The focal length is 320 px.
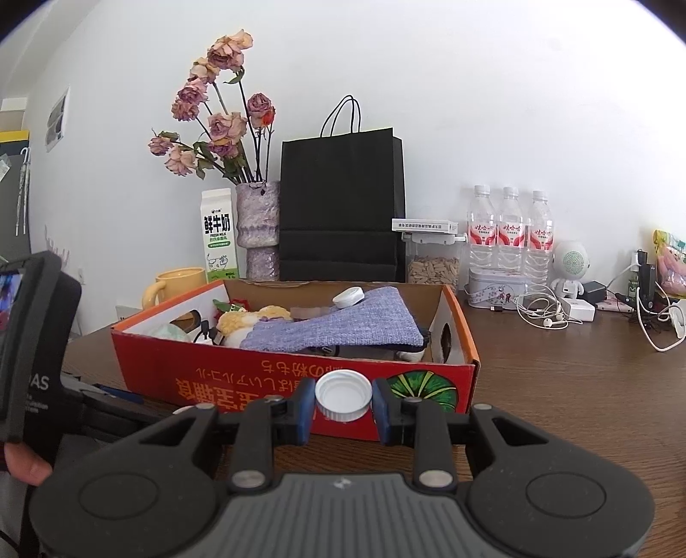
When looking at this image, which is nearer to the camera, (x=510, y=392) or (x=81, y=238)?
(x=510, y=392)

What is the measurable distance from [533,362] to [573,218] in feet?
1.40

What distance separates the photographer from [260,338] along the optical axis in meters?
0.25

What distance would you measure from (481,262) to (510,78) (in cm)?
43.5

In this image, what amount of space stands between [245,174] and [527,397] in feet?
2.22

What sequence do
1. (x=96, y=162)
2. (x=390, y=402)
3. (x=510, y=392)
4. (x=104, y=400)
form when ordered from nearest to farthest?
(x=390, y=402) < (x=104, y=400) < (x=510, y=392) < (x=96, y=162)

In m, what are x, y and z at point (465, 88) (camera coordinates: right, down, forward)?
(0.264, -0.483, 0.535)

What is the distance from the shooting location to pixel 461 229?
2.091 ft

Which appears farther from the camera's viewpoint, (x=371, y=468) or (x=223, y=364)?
(x=223, y=364)

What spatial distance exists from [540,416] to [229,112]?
0.96 metres

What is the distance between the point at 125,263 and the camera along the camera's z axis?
1064 millimetres

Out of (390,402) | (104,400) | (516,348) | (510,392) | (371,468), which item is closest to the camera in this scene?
(390,402)

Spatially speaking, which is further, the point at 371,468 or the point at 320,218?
the point at 320,218

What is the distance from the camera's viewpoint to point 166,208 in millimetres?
906

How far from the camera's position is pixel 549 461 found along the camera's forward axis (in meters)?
0.05

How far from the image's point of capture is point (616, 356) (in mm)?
315

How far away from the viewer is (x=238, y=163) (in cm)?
62.8

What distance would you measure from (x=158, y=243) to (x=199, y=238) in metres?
0.21

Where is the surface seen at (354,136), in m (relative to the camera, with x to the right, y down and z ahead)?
(0.021, -0.340, 0.559)

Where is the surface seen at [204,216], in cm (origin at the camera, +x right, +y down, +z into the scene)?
(-30.9, -20.6, 63.7)

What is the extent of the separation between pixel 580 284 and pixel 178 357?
0.70 metres

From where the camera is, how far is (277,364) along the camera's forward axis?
0.22 metres

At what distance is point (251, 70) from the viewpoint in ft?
2.21
